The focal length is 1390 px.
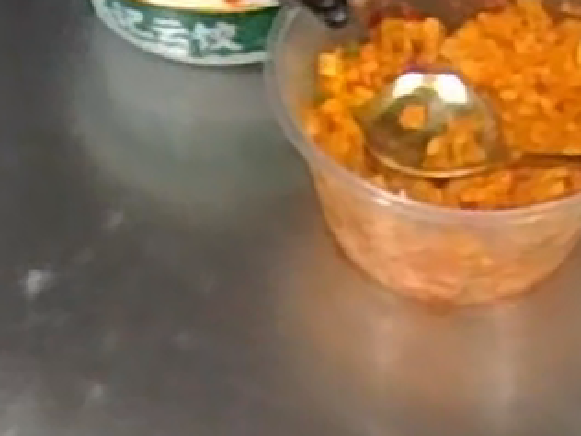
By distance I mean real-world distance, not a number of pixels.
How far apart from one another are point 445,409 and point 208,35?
0.21 metres

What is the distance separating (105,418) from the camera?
58.8 cm

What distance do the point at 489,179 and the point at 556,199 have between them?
4.0cm

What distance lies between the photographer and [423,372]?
2.212ft

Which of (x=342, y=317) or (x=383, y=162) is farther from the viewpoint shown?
(x=342, y=317)

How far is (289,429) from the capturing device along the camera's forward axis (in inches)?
23.30

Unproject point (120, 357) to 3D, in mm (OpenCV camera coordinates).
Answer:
(-72, 59, 606)

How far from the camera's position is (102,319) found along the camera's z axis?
0.62m

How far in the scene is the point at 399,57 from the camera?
64.2 centimetres

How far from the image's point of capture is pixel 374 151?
614 millimetres

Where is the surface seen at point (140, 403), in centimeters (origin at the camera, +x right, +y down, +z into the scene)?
(-6.2, 7.7, 59.3)

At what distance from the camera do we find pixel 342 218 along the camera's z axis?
1.965 ft

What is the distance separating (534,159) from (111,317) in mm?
197

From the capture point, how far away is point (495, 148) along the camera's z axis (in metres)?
0.60

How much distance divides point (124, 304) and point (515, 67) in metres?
0.21

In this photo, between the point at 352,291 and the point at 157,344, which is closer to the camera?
the point at 157,344

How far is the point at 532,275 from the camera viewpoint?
1.961 ft

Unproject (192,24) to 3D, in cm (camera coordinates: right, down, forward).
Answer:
(-4.7, -9.3, 67.5)

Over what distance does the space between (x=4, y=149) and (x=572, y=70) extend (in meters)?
0.29

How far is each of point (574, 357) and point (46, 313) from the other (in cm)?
24.8

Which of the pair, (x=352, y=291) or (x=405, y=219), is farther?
(x=352, y=291)
